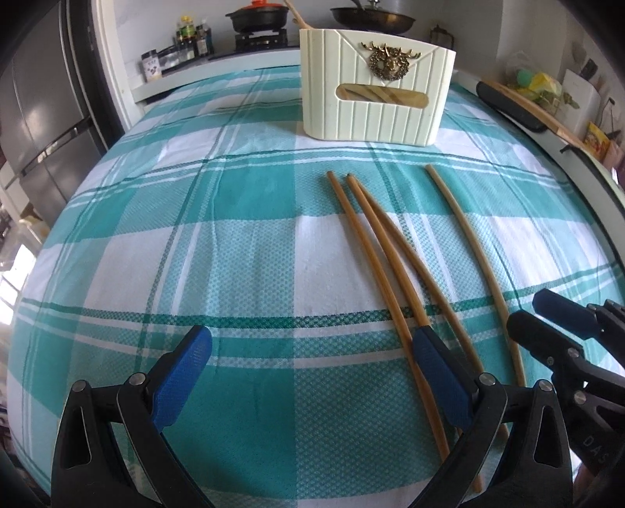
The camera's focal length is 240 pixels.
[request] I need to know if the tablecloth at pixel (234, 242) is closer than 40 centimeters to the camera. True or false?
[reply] True
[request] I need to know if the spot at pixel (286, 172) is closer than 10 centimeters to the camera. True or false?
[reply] False
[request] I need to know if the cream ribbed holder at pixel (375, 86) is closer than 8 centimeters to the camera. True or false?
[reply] False
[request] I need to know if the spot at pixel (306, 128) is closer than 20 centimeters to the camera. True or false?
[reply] False
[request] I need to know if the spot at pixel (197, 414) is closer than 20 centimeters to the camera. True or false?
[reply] True
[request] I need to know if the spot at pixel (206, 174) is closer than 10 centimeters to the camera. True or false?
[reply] False
